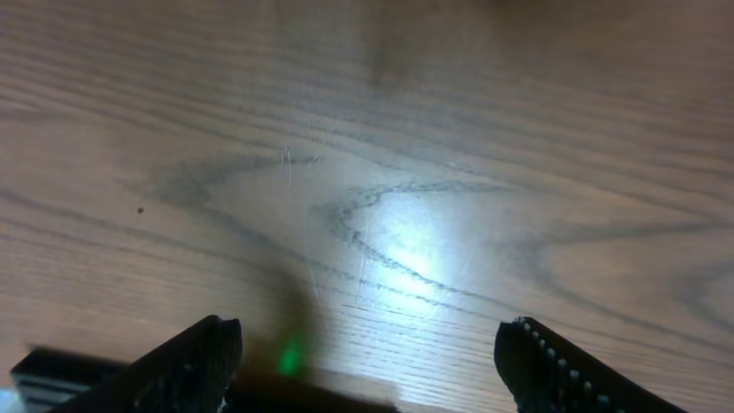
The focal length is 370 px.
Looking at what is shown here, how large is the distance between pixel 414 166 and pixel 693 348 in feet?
0.694

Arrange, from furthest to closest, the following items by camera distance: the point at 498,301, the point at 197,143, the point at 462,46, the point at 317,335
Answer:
1. the point at 317,335
2. the point at 498,301
3. the point at 197,143
4. the point at 462,46

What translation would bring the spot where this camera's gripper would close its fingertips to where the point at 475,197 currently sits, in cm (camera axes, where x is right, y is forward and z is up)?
(5.8, 10.9, 3.9)

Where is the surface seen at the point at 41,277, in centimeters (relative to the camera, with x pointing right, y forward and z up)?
(-23.5, 26.3, -5.0)

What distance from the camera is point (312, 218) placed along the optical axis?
0.220 metres

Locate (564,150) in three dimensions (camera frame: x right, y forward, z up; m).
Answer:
(0.099, 0.188, 0.028)

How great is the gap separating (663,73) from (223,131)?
0.218m

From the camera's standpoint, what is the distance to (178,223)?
0.231 metres

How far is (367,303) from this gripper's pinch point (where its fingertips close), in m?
0.150

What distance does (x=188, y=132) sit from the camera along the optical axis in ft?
0.672

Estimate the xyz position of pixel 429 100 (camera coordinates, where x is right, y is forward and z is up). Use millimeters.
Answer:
(29, 184, 53)

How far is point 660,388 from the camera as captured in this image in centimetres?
24.7

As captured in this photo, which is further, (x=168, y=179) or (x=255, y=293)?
(x=255, y=293)

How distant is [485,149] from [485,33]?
55 mm

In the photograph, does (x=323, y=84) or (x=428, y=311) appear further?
(x=428, y=311)

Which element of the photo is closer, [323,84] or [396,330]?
[323,84]

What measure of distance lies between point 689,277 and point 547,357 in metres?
0.196

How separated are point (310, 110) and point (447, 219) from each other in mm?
96

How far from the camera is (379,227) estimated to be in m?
0.218

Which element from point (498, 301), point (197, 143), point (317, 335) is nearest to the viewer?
point (197, 143)

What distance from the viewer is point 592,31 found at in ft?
0.539

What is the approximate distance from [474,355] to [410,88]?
18.0cm

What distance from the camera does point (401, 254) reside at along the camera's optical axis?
0.735 feet

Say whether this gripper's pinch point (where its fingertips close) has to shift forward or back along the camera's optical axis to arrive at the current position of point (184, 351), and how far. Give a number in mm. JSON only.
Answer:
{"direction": "back", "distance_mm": 18}

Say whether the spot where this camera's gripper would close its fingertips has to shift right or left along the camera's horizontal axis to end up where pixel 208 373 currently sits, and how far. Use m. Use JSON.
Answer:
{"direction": "left", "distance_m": 0.037}

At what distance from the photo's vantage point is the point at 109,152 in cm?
21.5

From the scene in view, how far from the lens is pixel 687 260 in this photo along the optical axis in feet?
0.676
